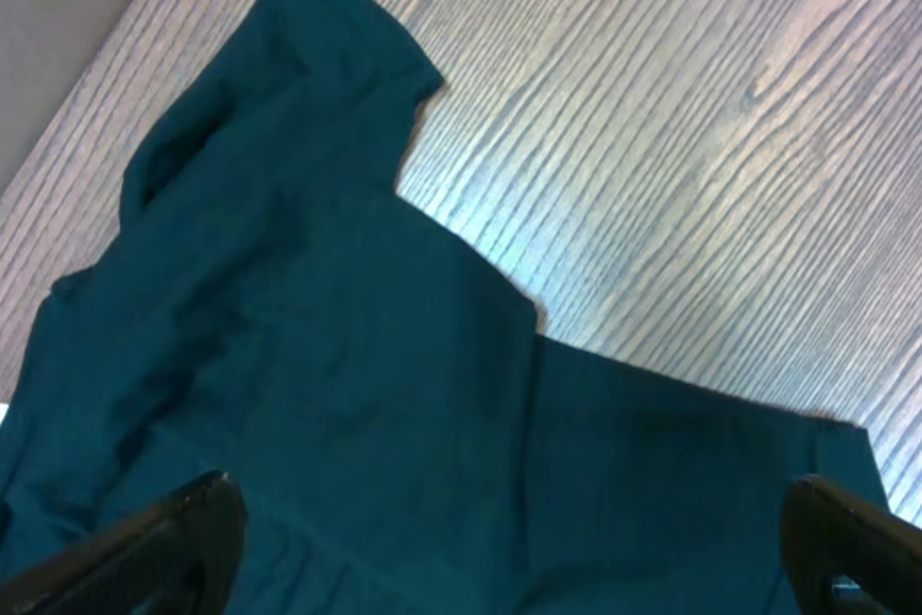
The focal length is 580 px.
Q: how far are the fingertips from the black garment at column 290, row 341? Reply in plain English.

Estimated at 305 millimeters.

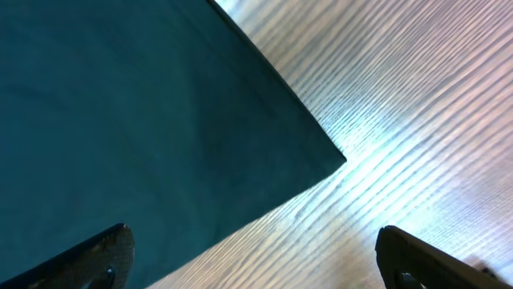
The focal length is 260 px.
Q: how far are the fingertips from the black fabric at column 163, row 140? Reply in plain English.

Estimated at 137 millimeters.

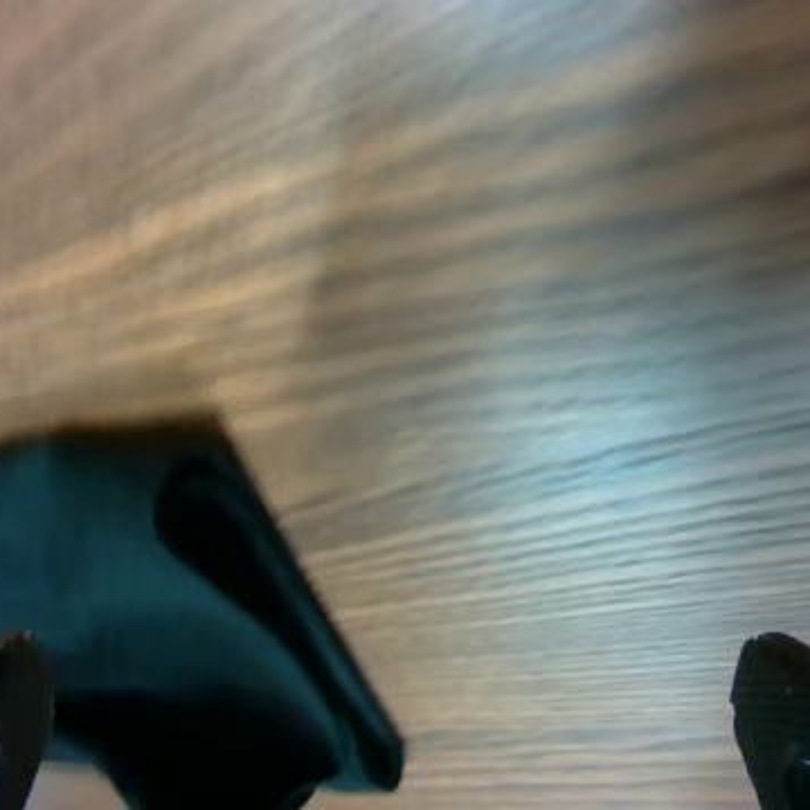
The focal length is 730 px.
Q: how far are the fingertips from the black fabric at column 91, row 541? Reply in plain English.

Estimated at 143 millimeters.

